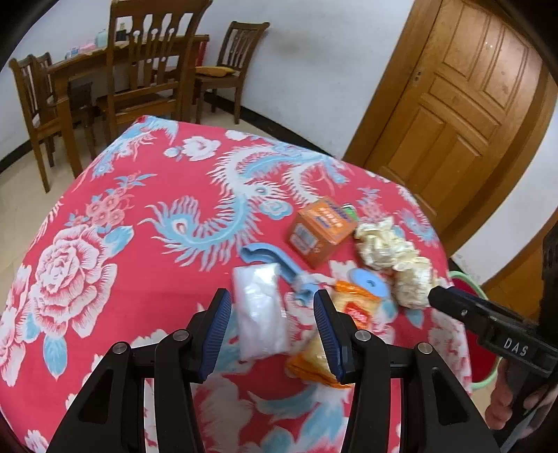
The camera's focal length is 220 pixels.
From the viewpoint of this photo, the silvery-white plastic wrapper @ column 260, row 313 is 13.5 cm away.
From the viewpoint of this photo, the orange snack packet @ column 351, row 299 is 17.0 cm away.
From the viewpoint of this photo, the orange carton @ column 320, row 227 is 17.8 cm away.
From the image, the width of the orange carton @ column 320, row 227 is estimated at 5.9 cm.
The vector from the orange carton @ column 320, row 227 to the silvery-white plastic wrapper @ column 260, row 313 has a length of 8.7 cm.
